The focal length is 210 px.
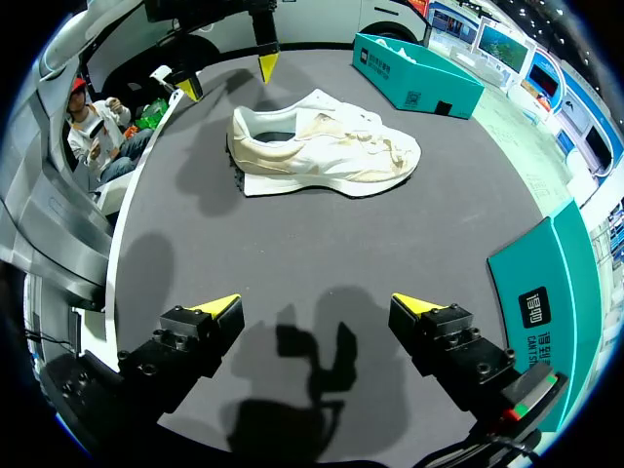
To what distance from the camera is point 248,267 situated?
243mm

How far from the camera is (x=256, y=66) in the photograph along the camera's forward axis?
58.6 centimetres

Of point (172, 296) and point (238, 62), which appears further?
point (238, 62)

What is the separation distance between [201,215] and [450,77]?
0.632 meters

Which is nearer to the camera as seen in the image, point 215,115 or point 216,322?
point 216,322

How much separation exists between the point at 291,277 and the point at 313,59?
80.3cm

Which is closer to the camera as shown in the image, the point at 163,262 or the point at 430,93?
the point at 163,262

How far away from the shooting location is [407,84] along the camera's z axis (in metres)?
0.368

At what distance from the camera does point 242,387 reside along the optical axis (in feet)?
0.562

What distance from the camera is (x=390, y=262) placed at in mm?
250

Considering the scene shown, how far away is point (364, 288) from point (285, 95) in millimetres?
481

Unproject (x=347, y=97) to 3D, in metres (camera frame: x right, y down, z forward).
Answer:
(0.085, -0.327, 0.451)

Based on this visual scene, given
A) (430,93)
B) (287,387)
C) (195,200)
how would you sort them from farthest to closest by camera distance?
1. (430,93)
2. (195,200)
3. (287,387)

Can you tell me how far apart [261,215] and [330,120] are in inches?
6.17

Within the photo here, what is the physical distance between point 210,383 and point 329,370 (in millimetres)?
145

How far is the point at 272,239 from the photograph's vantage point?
26.3 centimetres

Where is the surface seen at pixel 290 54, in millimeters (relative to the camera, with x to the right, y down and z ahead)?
(-106, -749, 674)

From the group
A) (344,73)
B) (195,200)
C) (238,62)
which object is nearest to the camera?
(195,200)

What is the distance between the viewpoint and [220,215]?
27.8cm

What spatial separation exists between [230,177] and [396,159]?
0.843ft

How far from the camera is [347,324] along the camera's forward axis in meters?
0.213

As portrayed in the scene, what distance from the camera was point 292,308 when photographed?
0.222 metres

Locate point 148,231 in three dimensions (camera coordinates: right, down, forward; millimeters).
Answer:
(-275, 11, 262)
